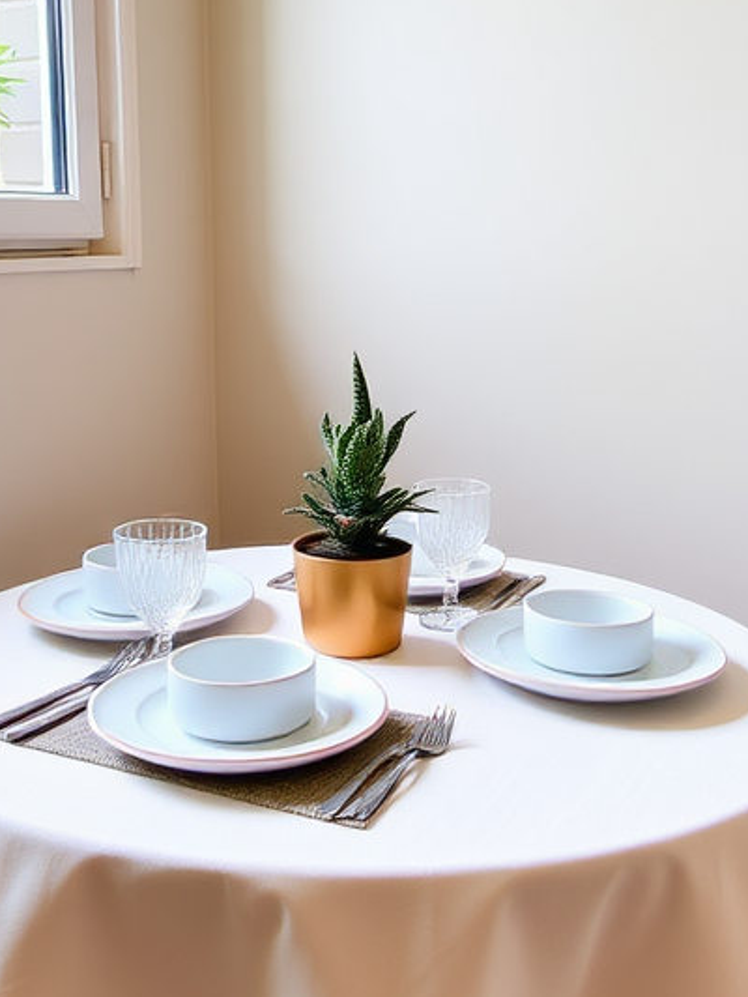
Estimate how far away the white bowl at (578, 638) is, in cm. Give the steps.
Edges: (523, 632), (653, 632)
Real span ≈ 12.0 cm
Apparent span = 653 - 523 = 130 px
Focal length ≈ 1130 px
Distance from the camera = focal length × real span / apparent span = 1130 × 12.0 / 130 = 104.3 cm
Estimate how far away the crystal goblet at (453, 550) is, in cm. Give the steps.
Edges: (453, 477), (448, 630)
Real span ≈ 16.5 cm
Apparent span = √((453 - 448)² + (630 - 477)²) = 153 px
Distance from the camera = focal length × real span / apparent span = 1130 × 16.5 / 153 = 121.9 cm
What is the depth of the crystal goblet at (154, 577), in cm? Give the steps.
Edges: (158, 517), (158, 654)
Real span ≈ 13.2 cm
Apparent span = 654 - 517 = 137 px
Distance from the camera = focal length × real span / apparent span = 1130 × 13.2 / 137 = 108.9 cm
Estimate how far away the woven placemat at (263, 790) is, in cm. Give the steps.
Edges: (28, 744), (409, 739)
Real span ≈ 30.2 cm
Apparent span = √((409 - 28)² + (744 - 739)²) = 381 px
Distance from the camera = focal length × real span / apparent span = 1130 × 30.2 / 381 = 89.6 cm
